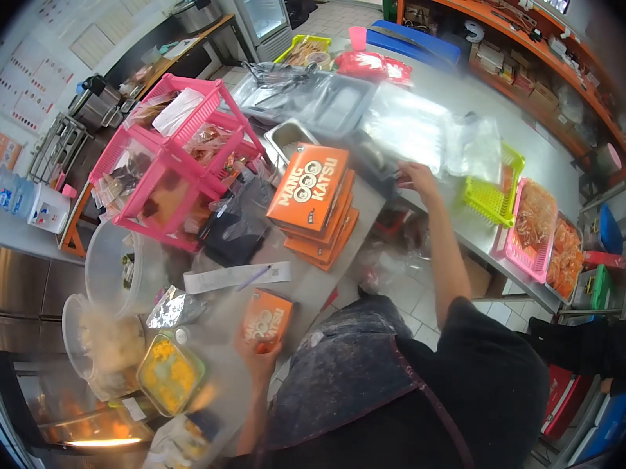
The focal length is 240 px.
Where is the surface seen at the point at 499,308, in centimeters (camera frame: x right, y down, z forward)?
(118.3, 45.3, 113.0)

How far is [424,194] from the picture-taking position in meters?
0.485

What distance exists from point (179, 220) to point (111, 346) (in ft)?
1.611

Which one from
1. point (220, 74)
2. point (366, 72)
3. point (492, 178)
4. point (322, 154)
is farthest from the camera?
point (220, 74)

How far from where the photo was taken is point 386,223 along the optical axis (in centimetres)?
126.6

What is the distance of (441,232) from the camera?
440 millimetres

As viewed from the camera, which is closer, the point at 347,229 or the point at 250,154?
the point at 347,229

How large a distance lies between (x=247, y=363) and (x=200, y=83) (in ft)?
2.235

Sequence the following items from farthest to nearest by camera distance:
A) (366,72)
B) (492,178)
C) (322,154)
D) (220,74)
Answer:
(220,74) → (366,72) → (492,178) → (322,154)

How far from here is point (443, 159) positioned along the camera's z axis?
2.112 ft

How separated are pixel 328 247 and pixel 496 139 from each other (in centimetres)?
68.0

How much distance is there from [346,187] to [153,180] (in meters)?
0.418

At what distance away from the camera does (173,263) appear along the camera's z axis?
60.2 cm

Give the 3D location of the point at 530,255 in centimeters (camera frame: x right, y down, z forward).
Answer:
(70.0, 5.9, 53.3)

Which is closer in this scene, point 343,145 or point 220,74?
point 343,145

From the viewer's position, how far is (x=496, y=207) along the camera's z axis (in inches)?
23.27

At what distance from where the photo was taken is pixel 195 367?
23.57 inches

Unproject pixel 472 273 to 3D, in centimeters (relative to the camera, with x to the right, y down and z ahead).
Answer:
(75.2, 17.8, 94.4)

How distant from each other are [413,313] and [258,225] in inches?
41.08

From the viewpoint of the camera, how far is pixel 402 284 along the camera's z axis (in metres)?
1.203

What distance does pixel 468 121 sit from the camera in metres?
0.629

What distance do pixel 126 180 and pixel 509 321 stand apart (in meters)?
1.990

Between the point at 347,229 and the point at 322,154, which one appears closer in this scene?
the point at 322,154
